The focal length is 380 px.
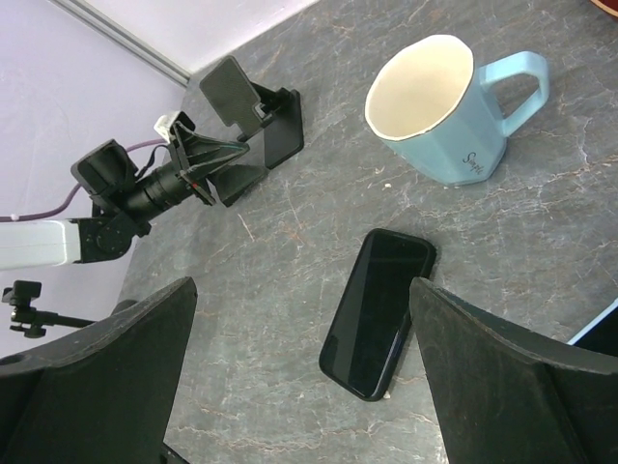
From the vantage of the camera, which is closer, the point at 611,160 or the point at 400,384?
the point at 611,160

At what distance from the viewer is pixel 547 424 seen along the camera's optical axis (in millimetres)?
65

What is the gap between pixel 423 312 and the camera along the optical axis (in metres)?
0.13

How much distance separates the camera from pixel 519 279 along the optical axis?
0.28m

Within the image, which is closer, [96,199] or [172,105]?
[96,199]

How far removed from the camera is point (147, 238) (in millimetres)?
768

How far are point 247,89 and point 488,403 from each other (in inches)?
18.20

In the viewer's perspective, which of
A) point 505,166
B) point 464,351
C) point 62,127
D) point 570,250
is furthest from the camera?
point 62,127

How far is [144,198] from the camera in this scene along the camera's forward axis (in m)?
0.52

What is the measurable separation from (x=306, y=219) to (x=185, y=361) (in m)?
0.28

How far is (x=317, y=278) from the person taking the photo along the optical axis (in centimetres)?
42.2

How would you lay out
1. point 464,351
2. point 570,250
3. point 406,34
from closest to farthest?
1. point 464,351
2. point 570,250
3. point 406,34

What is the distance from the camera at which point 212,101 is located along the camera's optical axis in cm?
49.7

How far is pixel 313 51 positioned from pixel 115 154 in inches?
12.78

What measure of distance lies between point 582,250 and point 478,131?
0.365 ft

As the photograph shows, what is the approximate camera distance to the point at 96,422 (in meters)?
0.08

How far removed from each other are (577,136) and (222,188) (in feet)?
1.38

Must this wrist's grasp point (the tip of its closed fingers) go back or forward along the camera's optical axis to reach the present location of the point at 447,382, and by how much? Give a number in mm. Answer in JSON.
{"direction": "back", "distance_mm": 39}

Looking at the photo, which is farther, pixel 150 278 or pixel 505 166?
pixel 150 278

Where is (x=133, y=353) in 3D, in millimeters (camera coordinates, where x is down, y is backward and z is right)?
(31, -96, -44)

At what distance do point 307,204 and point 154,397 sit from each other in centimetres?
37.6

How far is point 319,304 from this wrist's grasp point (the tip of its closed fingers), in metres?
0.27

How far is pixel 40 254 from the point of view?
17.50 inches

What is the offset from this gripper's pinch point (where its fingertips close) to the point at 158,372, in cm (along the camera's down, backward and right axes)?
(2.1, 3.7, -4.2)

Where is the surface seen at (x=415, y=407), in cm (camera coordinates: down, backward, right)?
(14.2, -30.6, 8.8)

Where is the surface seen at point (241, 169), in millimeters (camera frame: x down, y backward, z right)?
(-92, -550, -95)

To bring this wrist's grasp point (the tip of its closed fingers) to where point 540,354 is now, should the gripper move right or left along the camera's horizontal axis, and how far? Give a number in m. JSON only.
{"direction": "right", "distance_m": 0.048}
